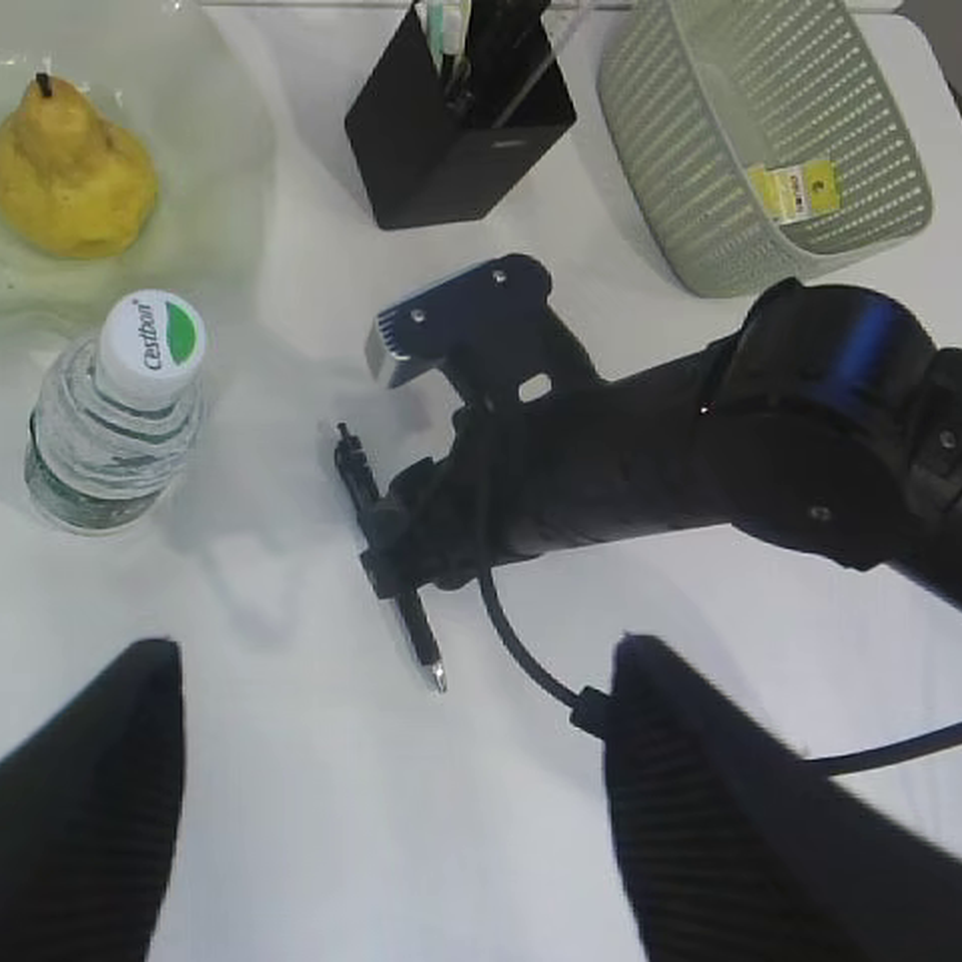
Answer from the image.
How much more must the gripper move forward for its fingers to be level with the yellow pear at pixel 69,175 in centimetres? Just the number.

35

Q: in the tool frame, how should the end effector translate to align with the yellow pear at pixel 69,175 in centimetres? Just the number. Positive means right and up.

(-14, +3)

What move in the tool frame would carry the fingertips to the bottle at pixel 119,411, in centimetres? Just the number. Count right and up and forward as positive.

(-9, -3, +21)

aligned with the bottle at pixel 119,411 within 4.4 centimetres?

no

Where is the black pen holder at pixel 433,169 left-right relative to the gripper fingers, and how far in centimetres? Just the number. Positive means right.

+2

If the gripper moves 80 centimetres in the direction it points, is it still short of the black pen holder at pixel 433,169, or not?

no

